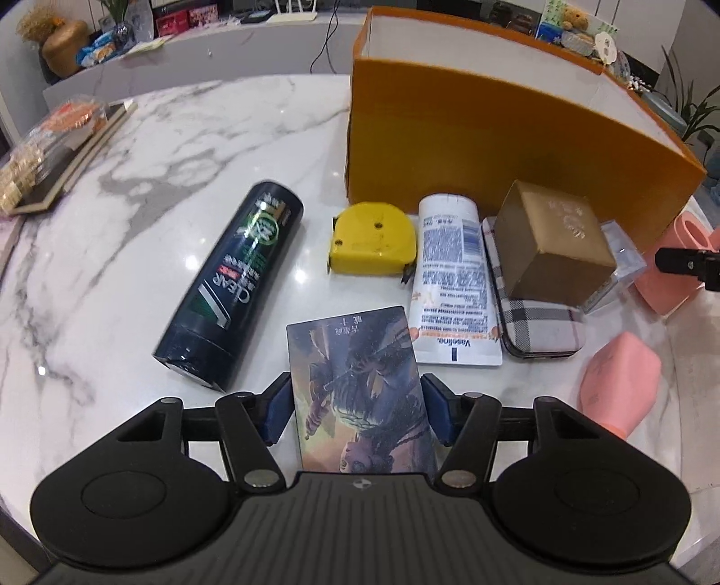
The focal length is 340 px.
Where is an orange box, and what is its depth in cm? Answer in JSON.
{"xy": [495, 135], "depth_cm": 17.2}
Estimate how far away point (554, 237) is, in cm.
15.0
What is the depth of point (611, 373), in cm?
14.2
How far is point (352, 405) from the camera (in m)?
0.129
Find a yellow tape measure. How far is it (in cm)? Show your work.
Location: (371, 238)
Edge pixels: (332, 237), (417, 240)
Size in pixels = sqrt((417 - 332)**2 + (240 - 237)**2) = 85 px
Real size ~ 5.2 cm
Distance from the camera = focal length * real size / size in pixels = 340 * 5.2 / 85 = 20.8 cm
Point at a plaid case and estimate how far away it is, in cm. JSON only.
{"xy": [535, 324], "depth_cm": 17.3}
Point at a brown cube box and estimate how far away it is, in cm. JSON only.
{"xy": [558, 243], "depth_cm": 14.9}
